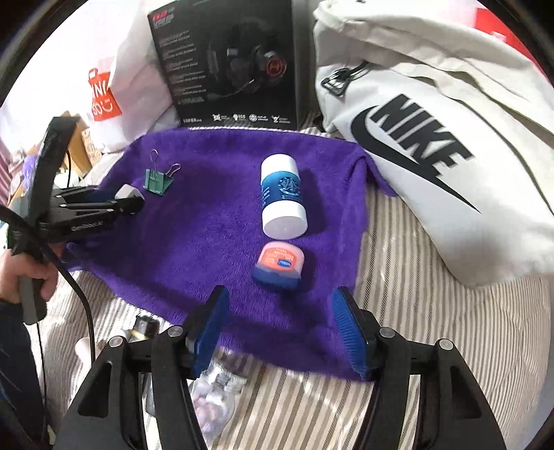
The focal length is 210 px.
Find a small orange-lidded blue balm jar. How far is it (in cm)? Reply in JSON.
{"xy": [277, 269], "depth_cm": 14.8}
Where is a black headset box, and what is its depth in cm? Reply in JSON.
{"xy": [225, 55], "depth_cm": 19.0}
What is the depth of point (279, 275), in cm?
14.6
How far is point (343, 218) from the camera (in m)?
0.167
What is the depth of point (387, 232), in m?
0.183
